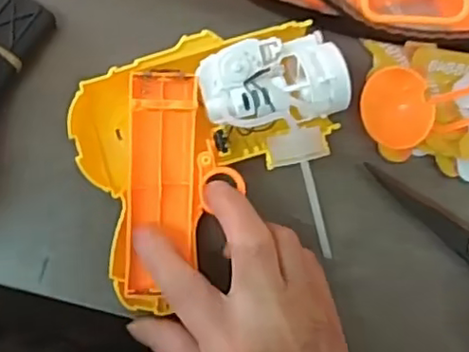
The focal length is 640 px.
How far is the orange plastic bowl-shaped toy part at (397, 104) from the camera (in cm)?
34.2
